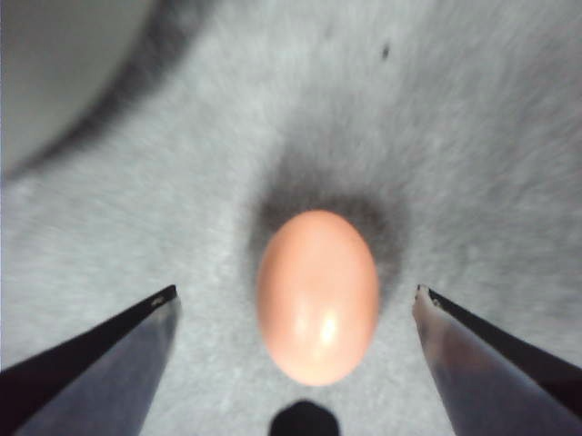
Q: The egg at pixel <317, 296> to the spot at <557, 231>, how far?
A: Around 10.0 cm
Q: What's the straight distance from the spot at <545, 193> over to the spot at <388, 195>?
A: Around 5.9 cm
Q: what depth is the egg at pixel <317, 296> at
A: Around 13.0 cm
